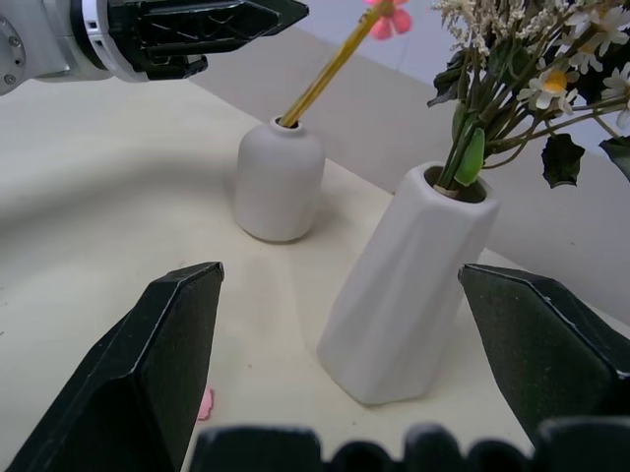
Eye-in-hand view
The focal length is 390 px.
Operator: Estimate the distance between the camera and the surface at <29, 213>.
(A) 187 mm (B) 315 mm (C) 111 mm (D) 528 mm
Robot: (B) 315 mm
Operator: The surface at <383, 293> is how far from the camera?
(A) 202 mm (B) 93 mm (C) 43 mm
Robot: (A) 202 mm
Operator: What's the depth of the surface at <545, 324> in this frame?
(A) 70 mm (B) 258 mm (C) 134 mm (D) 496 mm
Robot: (A) 70 mm
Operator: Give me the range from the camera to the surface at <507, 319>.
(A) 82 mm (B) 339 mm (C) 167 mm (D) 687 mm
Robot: (A) 82 mm
